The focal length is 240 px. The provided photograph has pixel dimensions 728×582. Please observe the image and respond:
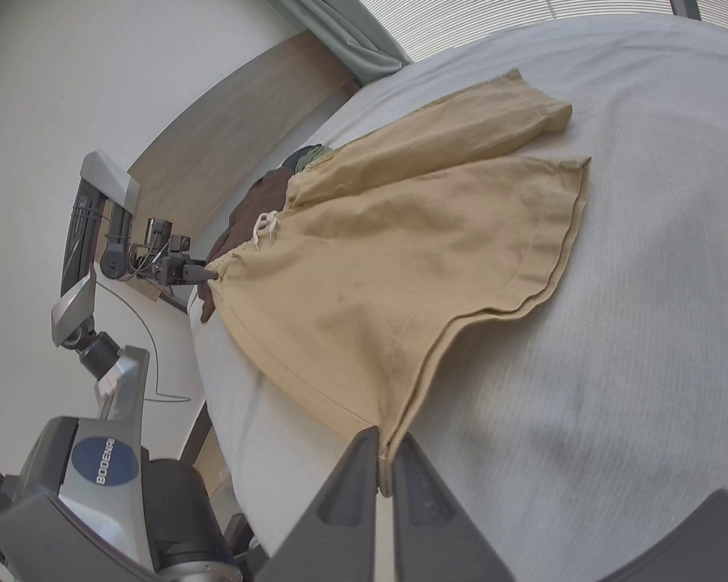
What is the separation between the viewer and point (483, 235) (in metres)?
0.144

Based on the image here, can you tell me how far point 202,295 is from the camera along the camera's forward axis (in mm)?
595

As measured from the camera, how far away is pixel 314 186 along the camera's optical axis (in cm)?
32.4

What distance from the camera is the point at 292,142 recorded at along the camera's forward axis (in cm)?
104.2

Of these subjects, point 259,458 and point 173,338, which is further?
point 173,338

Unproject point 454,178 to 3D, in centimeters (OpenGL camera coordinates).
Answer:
(7.1, 9.1, -17.9)

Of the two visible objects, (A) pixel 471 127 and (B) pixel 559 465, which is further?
(A) pixel 471 127

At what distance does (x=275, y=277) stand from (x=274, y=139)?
3.343 ft

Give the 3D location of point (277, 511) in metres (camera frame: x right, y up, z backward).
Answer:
(-0.068, -0.161, -0.136)

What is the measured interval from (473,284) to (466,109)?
0.802ft

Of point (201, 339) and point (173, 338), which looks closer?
point (201, 339)

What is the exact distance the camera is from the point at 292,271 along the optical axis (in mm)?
275

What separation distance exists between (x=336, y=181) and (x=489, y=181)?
0.192 m

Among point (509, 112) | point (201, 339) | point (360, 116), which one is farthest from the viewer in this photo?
point (360, 116)

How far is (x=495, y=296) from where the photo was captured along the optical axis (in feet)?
0.364

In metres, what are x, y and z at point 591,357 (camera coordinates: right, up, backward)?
(0.098, -0.028, -0.078)

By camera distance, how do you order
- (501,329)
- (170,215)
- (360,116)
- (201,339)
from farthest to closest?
1. (170,215)
2. (360,116)
3. (201,339)
4. (501,329)

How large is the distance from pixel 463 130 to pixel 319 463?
0.974 ft

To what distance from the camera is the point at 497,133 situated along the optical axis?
0.176 meters

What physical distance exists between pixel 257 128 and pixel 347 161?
3.199 feet

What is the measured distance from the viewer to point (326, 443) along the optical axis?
0.478 feet

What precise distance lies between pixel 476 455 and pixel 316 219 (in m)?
0.283

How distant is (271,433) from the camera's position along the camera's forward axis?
0.183 meters
